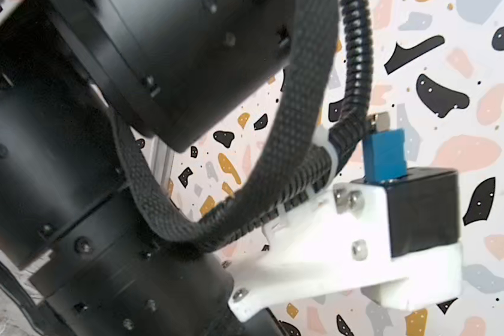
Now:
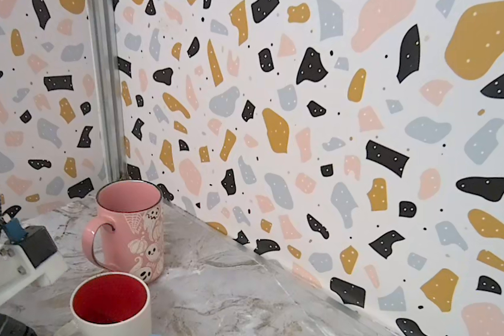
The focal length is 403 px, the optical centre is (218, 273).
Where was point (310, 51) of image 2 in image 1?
hidden
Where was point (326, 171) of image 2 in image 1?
hidden
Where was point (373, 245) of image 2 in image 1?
out of view
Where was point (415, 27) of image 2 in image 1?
[492, 181]
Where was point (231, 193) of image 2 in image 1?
hidden
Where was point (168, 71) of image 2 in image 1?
[230, 135]
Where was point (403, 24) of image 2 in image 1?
[480, 174]
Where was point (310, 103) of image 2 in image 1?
hidden
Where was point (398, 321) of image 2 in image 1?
out of view
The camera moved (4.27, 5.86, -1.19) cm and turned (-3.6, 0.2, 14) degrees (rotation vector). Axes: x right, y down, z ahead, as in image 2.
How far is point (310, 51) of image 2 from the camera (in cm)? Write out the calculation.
Match in image 1: hidden, so can't triangulate
Depth ≈ 49.7 cm
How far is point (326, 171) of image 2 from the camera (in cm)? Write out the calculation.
Match in image 1: hidden, so can't triangulate
Depth ≈ 54.6 cm
